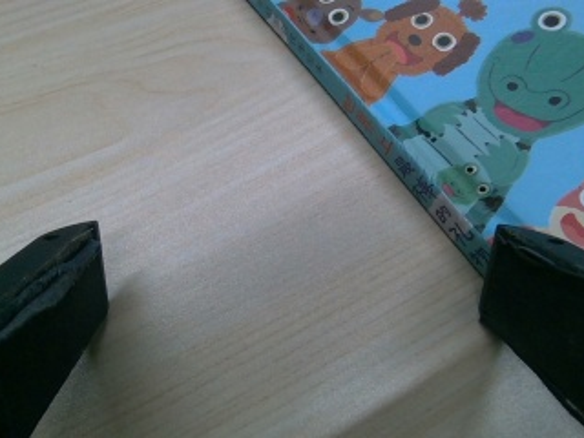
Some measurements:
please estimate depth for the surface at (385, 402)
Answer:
about 8.9 cm
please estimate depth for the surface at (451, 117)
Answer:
about 11.6 cm
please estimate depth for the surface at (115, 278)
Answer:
about 9.6 cm
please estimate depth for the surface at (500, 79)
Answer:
about 12.1 cm
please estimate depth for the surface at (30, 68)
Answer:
about 12.5 cm
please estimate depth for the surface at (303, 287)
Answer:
about 9.9 cm
